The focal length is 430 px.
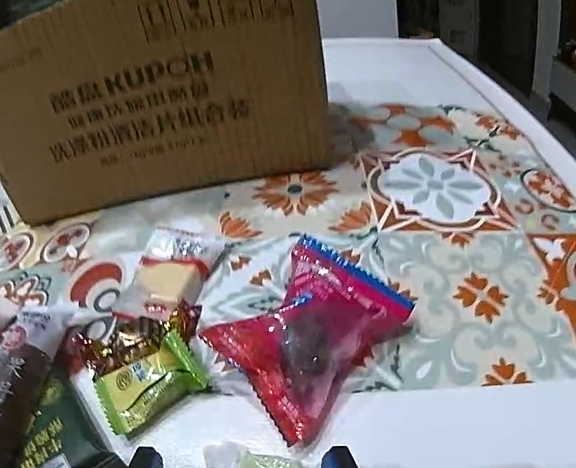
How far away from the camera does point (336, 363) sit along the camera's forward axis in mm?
155

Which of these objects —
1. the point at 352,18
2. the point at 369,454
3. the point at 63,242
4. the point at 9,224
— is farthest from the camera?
the point at 352,18

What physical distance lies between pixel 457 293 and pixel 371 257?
0.049 meters

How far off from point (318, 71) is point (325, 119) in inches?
1.36

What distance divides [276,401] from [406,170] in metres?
0.197

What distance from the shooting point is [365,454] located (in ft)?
0.454

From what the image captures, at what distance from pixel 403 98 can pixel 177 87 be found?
0.786ft

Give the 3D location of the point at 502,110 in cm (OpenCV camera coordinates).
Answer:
(20.8, -13.1, 36.9)

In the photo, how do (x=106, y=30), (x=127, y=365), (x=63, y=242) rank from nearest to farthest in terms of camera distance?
1. (x=127, y=365)
2. (x=106, y=30)
3. (x=63, y=242)

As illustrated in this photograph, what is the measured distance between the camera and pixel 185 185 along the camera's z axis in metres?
0.287

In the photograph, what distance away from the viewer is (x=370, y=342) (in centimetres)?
17.2

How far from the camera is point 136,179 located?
279 millimetres

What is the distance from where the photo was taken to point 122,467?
137 mm

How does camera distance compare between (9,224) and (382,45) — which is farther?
(382,45)

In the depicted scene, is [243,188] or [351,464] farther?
[243,188]

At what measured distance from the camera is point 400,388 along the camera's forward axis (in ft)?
0.522

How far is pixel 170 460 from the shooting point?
142 millimetres

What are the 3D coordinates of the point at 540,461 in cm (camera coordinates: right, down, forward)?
(10.1, 7.9, 12.6)

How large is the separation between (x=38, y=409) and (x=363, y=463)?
5.49 inches

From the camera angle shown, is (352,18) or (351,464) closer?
(351,464)

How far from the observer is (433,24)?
10.251 ft

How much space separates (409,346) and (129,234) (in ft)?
0.606

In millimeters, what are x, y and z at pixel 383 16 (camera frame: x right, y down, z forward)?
(323, -738, 1265)
